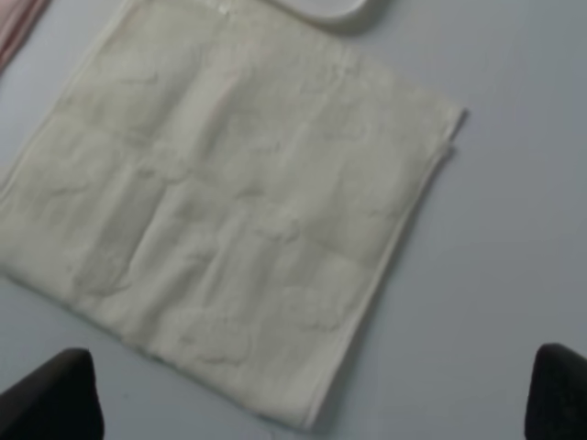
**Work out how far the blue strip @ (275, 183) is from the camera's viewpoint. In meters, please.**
not visible

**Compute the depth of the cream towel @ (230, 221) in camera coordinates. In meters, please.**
0.383

